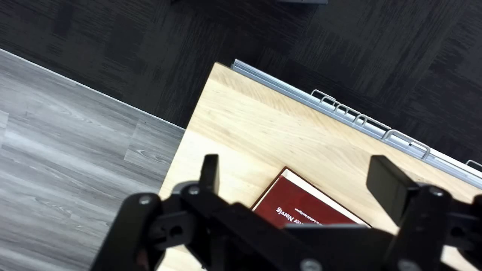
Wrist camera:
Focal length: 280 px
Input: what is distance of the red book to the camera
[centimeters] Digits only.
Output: 43.0
